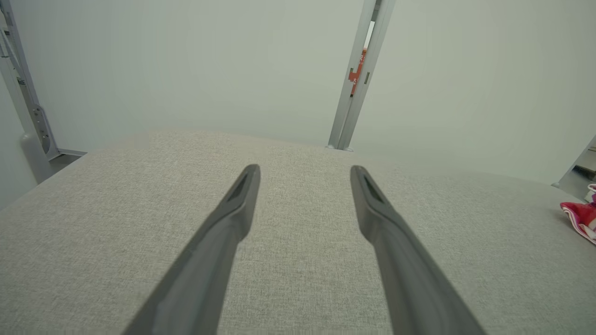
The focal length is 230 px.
What's the as-the-crow-flies distance from the point at (518, 169) to the point at (89, 44)? Report lengths in cm. Answer: roughly 155.7 cm
Which one is farther, camera-wise: the point at (526, 202) or the point at (237, 166)? Answer: The point at (526, 202) is the farther one.
Which object lies further away from the lens, the point at (290, 301) or the point at (222, 59)? Answer: The point at (222, 59) is the more distant one.
How much farther from the viewer is the point at (66, 149) than the point at (89, 44)? Report lengths in cm. Answer: The point at (66, 149) sits 16.3 cm further back.
Not the pixel distance, the real one: how far is the point at (526, 202) from the point at (290, 301)? Report lengths in cm. Answer: It's about 50.2 cm.
